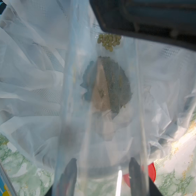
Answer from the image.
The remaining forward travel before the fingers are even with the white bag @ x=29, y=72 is 109 mm.
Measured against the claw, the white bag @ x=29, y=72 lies left.
